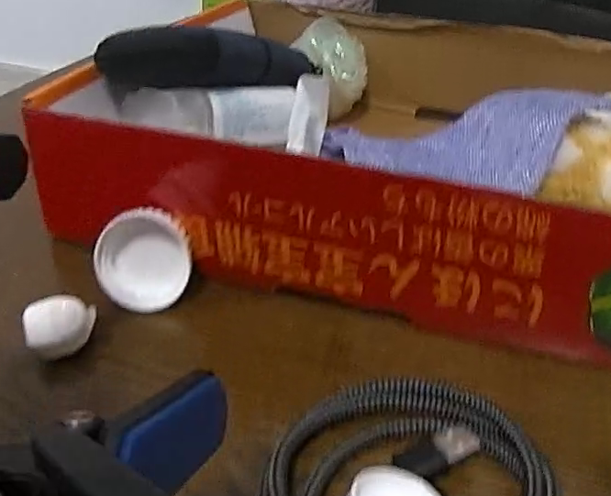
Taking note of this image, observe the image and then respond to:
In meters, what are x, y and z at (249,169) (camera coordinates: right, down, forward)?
(-0.021, -0.029, 0.253)

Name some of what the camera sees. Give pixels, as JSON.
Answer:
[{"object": "coiled grey braided cable", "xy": [523, 461]}]

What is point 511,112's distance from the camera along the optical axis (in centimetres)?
32.3

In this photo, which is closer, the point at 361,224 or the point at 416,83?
the point at 361,224

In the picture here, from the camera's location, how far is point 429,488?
190 mm

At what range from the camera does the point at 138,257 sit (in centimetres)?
28.1

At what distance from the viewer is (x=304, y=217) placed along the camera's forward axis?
25.5 cm

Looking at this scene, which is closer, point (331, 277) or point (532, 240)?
point (532, 240)

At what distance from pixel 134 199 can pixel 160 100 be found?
62 millimetres

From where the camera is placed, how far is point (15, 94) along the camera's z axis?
1.703ft

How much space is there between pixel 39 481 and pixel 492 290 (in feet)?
0.610

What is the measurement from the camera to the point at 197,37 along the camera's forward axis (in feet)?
0.987

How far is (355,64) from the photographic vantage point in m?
0.419

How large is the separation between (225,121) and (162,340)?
0.109 metres

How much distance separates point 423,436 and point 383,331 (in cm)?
5.8

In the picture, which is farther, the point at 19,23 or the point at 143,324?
the point at 19,23

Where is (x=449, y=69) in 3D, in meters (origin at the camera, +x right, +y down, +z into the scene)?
(0.093, -0.117, 0.430)

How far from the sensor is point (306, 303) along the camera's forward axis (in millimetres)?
282
